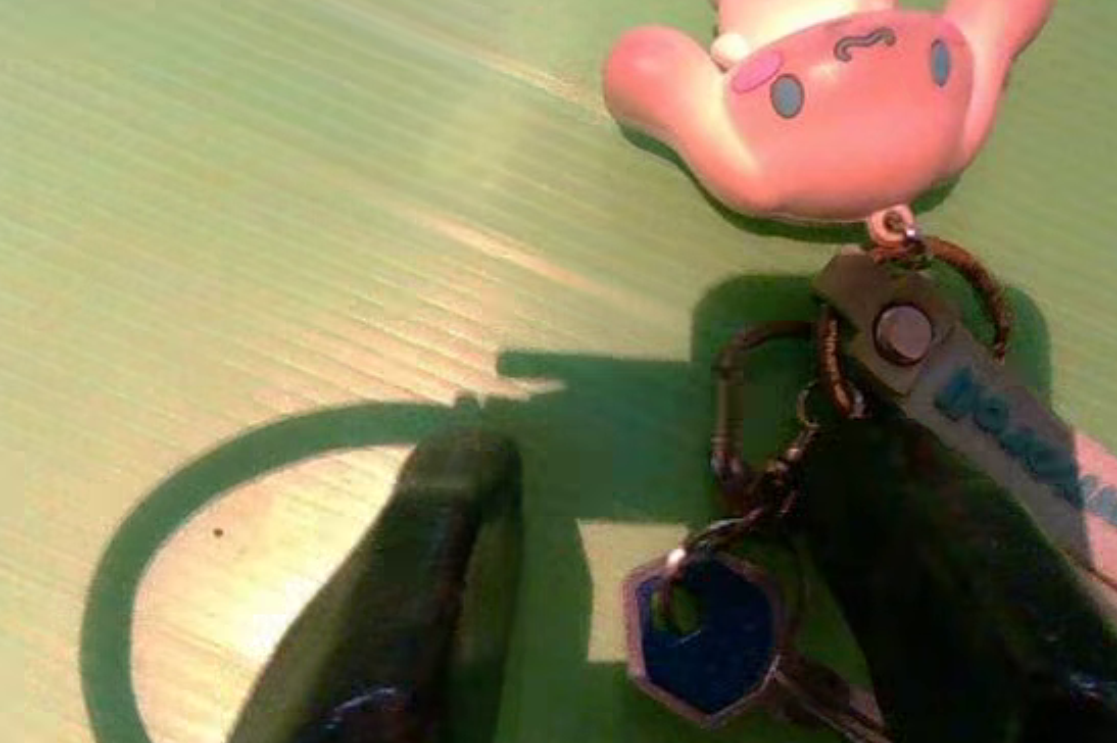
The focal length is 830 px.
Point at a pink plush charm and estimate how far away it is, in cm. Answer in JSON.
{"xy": [840, 84], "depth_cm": 9.3}
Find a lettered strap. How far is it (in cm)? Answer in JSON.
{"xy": [1071, 468], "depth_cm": 10.1}
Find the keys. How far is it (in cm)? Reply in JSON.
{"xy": [721, 635], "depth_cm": 9.8}
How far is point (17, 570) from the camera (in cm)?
10.3
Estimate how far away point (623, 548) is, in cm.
10.6
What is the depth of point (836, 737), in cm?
9.8
